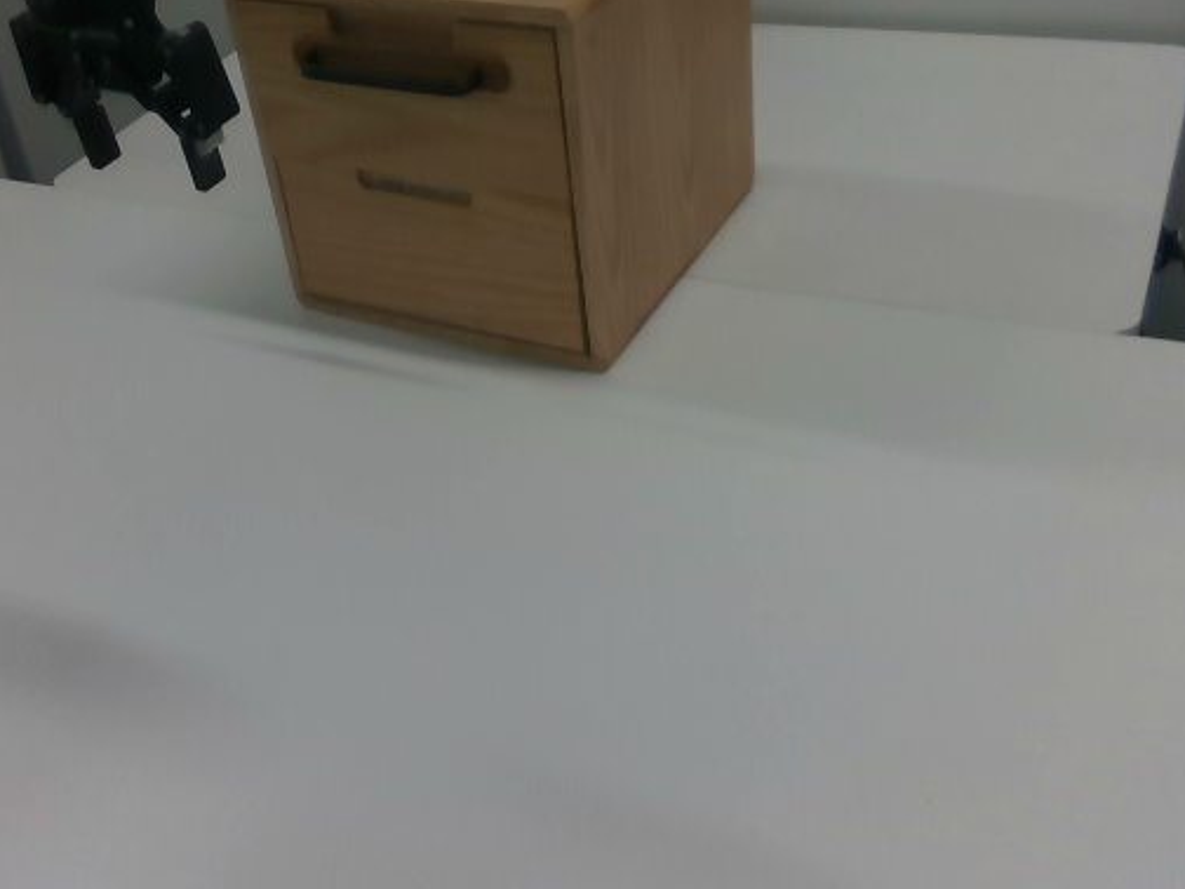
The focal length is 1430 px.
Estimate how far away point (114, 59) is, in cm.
82.0
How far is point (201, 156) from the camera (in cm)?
84.7
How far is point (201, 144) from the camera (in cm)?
84.0
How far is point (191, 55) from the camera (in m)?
0.802
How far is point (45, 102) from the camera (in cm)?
89.1
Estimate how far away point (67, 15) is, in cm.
79.0
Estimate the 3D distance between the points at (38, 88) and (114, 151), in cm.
6.1
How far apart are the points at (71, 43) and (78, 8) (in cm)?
5.9
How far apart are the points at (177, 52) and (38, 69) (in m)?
0.131
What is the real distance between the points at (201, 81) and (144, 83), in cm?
3.9
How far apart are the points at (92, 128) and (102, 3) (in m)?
0.126
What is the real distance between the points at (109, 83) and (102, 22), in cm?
5.8
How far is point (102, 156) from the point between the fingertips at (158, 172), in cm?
4.5
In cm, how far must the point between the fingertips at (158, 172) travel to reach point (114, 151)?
4.5
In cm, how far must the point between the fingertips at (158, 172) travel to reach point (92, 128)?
5.2
